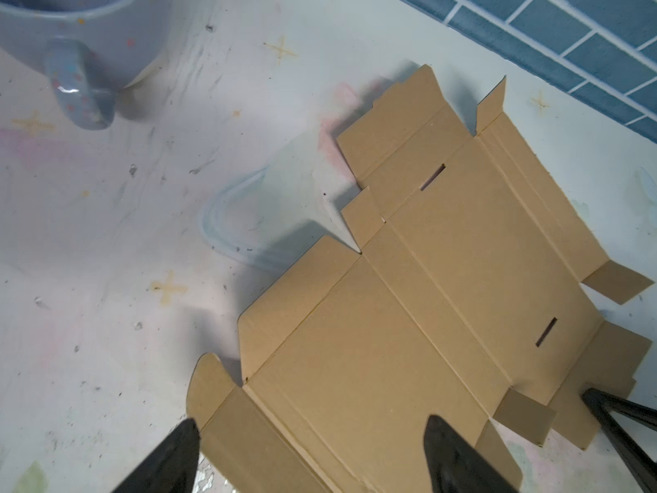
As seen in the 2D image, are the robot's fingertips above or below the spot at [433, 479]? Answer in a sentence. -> The robot's fingertips appear above the spot at [433, 479] in the 2D image.
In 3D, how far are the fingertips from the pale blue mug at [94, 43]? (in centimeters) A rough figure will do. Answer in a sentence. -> Right now, the pale blue mug at [94, 43] is 20 centimeters from the gripper tips.
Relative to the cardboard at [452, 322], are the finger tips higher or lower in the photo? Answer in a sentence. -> The finger tips are lower in the photo.
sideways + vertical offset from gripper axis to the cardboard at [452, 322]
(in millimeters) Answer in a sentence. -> To center the cardboard at [452, 322] on the tool axis, the gripper moves 142 millimeters right and 76 millimeters down.
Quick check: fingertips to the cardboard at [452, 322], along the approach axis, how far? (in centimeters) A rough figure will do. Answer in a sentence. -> For the fingertips to be even with the cardboard at [452, 322], the arm must advance 15 centimeters.
